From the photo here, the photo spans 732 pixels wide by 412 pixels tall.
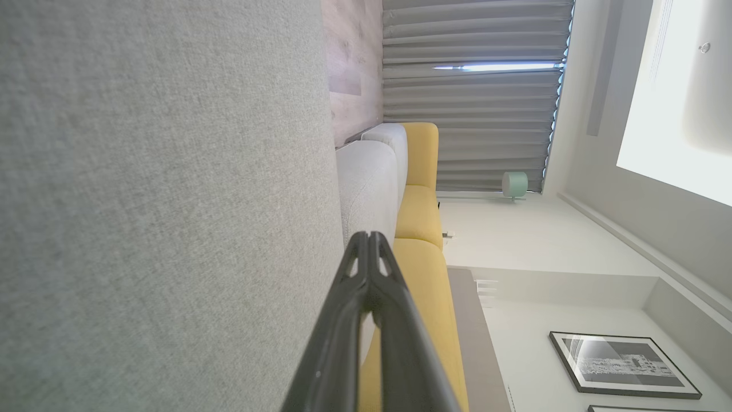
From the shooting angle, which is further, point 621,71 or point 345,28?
point 621,71

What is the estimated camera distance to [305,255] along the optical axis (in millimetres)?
267

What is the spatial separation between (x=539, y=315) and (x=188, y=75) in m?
2.30

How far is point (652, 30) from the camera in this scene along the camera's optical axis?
84.83 inches

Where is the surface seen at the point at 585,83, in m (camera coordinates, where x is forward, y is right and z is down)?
(3.001, 2.446, -1.506)

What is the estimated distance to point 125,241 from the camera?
10.6 cm

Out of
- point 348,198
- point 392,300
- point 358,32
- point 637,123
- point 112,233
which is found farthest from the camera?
point 637,123

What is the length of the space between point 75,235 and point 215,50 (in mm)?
114

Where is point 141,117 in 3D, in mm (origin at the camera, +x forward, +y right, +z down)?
(110, -91, -41)

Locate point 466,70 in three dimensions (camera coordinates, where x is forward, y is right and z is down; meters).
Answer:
(3.197, 1.173, -1.713)

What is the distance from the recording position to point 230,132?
0.528 feet

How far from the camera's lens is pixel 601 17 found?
2753mm

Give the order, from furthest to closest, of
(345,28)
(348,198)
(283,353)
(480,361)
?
(345,28), (480,361), (348,198), (283,353)

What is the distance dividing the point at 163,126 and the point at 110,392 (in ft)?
0.36

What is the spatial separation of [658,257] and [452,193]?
2.05 m

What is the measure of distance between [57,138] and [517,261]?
2.34m

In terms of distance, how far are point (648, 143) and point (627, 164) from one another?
242 millimetres

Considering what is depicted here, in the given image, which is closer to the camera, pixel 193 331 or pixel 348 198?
pixel 193 331

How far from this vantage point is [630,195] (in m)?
2.38

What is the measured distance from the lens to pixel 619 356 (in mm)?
1508

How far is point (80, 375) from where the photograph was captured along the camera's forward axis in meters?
0.09

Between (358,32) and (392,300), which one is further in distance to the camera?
(358,32)

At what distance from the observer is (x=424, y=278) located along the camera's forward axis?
4.477ft
